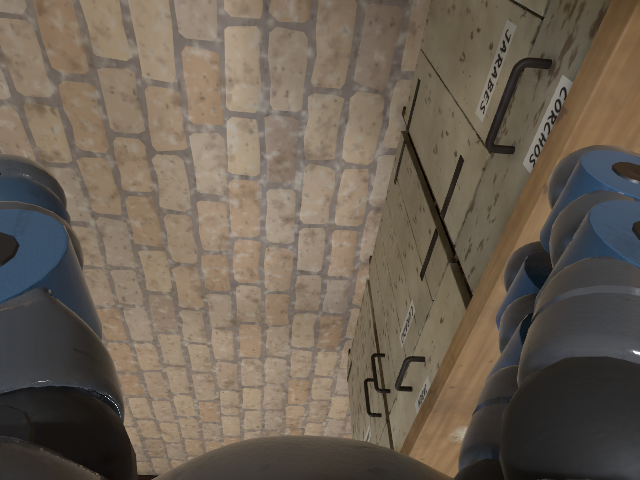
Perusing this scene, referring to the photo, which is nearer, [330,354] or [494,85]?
[494,85]

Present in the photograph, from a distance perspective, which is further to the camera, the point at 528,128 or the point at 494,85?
the point at 494,85

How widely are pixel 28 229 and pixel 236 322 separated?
199.3 cm

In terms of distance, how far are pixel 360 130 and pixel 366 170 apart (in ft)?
0.501

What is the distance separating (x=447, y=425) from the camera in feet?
2.794

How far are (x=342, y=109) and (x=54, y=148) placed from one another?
96.0cm

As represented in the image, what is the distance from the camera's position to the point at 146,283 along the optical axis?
1827mm

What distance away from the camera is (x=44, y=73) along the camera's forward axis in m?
1.261

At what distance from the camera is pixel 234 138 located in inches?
55.19

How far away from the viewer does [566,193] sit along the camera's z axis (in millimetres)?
95

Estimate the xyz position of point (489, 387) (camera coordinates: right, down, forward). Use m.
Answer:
(0.036, 0.031, 0.089)

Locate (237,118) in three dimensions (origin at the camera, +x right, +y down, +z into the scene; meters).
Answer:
(-0.262, -0.387, 1.358)

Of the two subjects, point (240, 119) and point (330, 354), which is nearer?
point (240, 119)

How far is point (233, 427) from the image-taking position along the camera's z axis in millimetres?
2643

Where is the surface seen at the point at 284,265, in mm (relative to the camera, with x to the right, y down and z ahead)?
(-147, 106, 1770)

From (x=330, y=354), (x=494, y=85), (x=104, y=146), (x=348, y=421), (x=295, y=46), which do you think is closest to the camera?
(x=494, y=85)

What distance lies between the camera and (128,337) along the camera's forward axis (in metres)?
2.063

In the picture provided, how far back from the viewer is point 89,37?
1201 mm

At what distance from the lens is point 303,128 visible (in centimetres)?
138.5

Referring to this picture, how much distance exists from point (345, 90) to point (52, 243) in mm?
1321

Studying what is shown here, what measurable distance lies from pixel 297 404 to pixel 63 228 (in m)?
2.590

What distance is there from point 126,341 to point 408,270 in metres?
1.583

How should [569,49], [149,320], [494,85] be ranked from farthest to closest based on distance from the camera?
1. [149,320]
2. [494,85]
3. [569,49]
